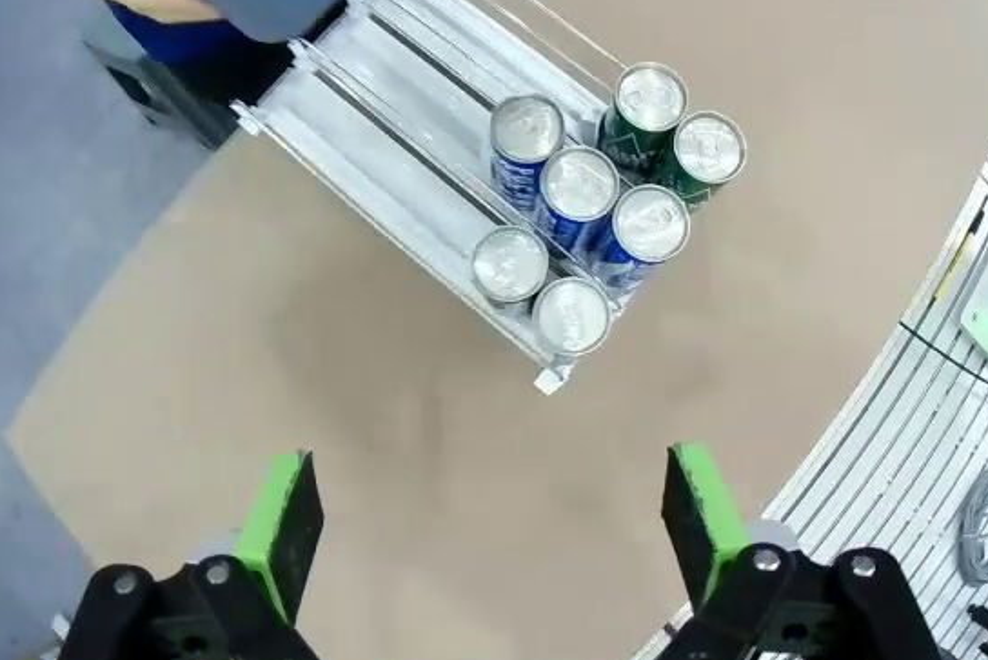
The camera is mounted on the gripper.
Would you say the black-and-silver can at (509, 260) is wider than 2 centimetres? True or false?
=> true
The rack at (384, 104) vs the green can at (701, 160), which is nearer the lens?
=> green can
